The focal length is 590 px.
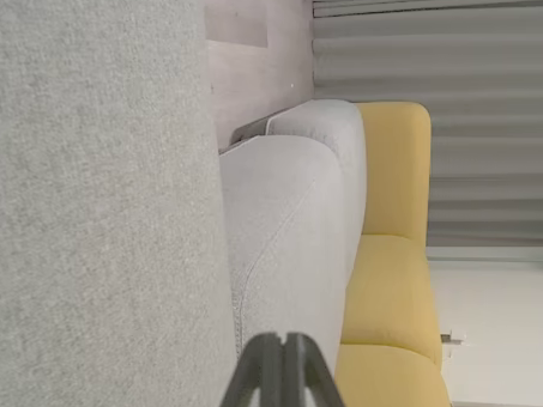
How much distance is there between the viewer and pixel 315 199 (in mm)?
1127

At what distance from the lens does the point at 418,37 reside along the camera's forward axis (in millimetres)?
3385

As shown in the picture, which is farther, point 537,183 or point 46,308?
point 537,183

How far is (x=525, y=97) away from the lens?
3.348 meters

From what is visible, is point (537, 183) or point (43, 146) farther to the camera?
point (537, 183)

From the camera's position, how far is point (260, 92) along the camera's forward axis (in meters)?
2.180

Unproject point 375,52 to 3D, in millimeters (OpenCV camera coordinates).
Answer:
(582, -832, 3446)

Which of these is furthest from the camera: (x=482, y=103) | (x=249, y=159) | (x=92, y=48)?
(x=482, y=103)

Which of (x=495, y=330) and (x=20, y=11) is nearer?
(x=20, y=11)

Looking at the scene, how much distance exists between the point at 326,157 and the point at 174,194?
1.218 meters

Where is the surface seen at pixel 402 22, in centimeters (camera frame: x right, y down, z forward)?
(71.3, -97.6, 338.8)

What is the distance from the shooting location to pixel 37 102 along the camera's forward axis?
0.188 meters

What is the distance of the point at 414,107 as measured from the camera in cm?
277.8

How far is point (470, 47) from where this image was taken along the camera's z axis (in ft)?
10.979

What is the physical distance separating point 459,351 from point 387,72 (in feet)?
5.785

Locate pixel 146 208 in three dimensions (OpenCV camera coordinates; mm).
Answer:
(-54, 3, 260)

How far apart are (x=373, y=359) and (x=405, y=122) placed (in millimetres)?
1412

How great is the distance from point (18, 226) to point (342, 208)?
4.394 ft

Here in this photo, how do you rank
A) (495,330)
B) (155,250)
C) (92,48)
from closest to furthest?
(92,48), (155,250), (495,330)

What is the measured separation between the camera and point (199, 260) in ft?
1.065

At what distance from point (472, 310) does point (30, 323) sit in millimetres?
2721

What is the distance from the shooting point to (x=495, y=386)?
201.4 centimetres

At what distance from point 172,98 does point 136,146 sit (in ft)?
0.174
